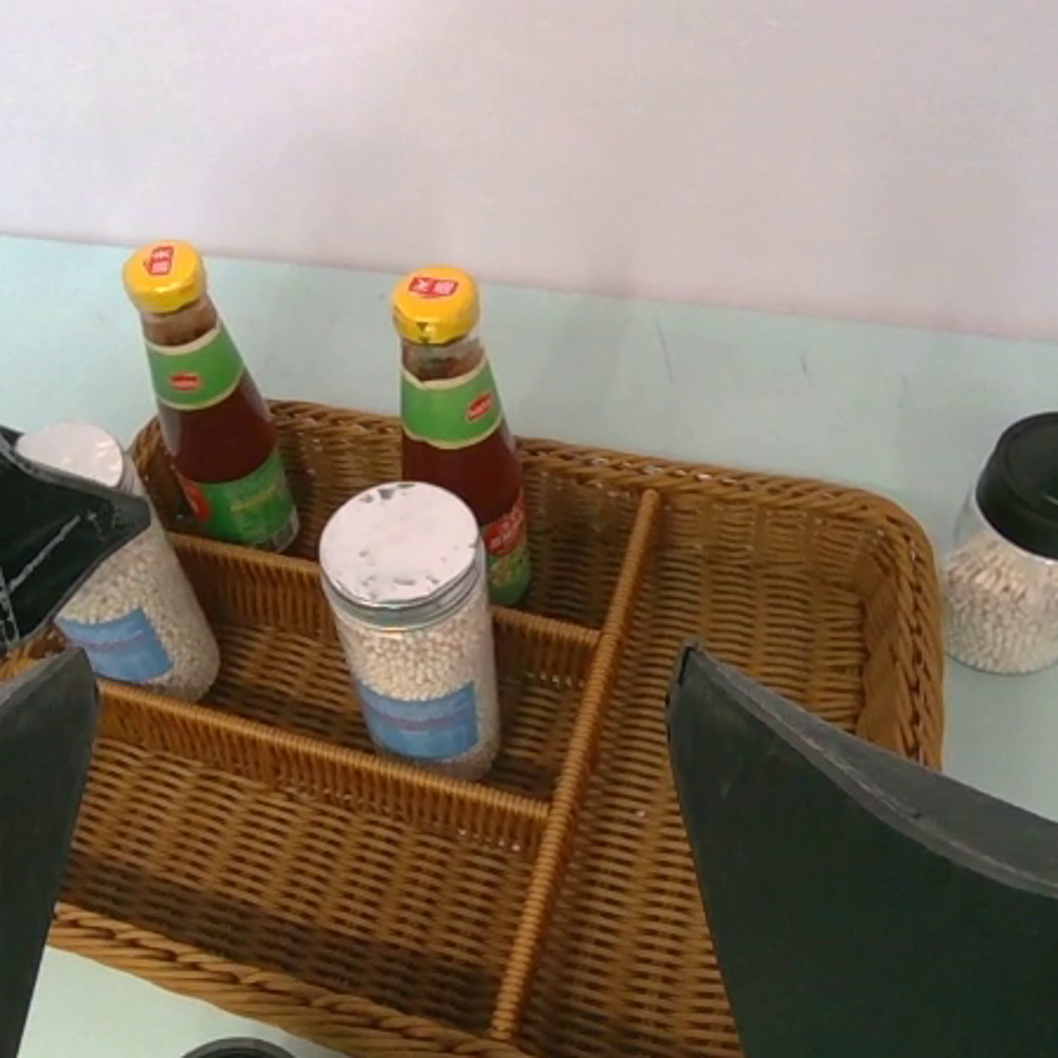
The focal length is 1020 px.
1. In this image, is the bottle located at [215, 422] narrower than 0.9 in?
nope
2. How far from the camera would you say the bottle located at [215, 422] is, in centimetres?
It's roughly 45.6 cm from the lens.
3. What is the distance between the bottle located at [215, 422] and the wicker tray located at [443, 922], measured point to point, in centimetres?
roughly 23.9 cm
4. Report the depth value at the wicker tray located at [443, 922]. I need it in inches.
Roughly 16.7 in.
